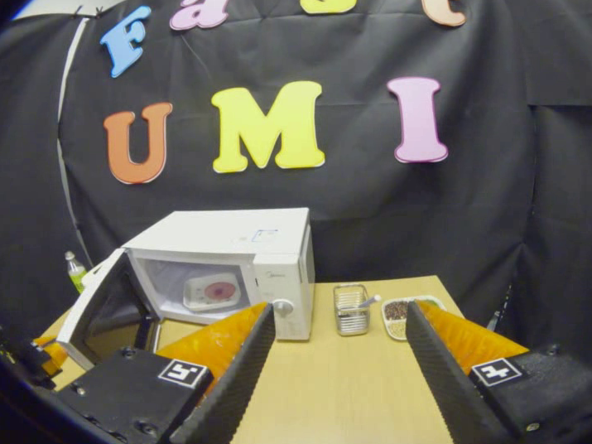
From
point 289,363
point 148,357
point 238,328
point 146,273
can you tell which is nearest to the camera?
point 148,357

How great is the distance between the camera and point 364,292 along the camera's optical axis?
61.7cm

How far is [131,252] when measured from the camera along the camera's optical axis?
524 millimetres

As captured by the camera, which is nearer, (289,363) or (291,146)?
(289,363)

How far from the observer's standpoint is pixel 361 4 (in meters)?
0.58

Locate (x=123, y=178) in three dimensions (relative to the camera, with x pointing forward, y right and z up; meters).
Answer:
(0.816, -0.638, 0.163)

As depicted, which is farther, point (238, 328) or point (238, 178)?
point (238, 178)

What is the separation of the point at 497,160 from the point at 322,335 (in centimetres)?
78.9

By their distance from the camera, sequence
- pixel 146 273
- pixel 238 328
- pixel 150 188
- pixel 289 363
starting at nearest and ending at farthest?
pixel 238 328, pixel 289 363, pixel 146 273, pixel 150 188

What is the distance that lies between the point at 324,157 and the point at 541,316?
38.50 inches

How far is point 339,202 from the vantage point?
813 millimetres

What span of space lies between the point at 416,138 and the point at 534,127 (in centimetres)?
45.6

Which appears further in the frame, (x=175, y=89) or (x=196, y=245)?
(x=175, y=89)

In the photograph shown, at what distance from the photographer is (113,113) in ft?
2.44

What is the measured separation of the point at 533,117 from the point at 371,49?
0.62 metres

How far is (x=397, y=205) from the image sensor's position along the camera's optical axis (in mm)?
785

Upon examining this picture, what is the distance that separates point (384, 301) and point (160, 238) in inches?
23.10

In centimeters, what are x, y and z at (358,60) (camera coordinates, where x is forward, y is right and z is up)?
(66.3, 17.6, 56.0)

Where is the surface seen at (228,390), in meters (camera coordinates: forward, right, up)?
(0.073, -0.025, -0.066)

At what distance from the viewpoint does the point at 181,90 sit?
716mm

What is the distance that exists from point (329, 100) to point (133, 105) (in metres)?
0.69

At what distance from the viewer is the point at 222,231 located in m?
0.60

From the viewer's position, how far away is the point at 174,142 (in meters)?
0.77
